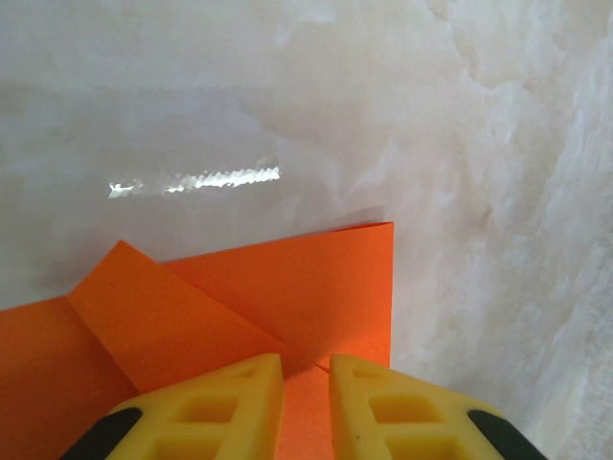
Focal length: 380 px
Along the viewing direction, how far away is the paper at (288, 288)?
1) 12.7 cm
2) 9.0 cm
2
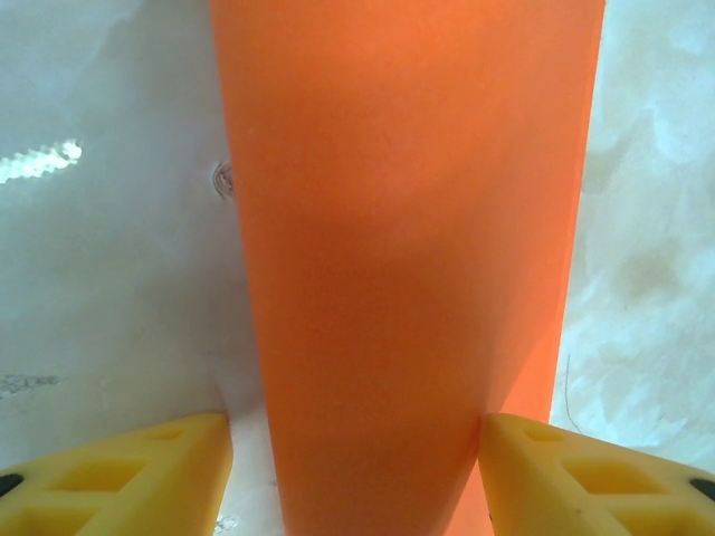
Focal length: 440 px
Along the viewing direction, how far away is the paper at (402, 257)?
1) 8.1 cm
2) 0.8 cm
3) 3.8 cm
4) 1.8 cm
1
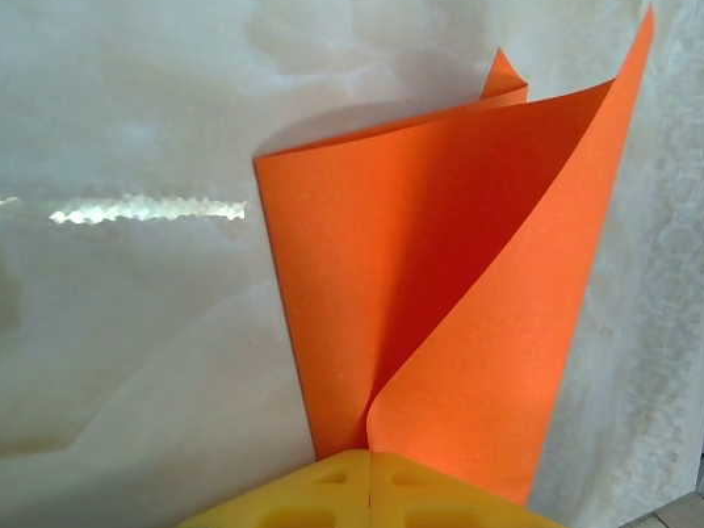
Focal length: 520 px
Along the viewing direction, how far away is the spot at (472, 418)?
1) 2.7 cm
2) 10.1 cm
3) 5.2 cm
2
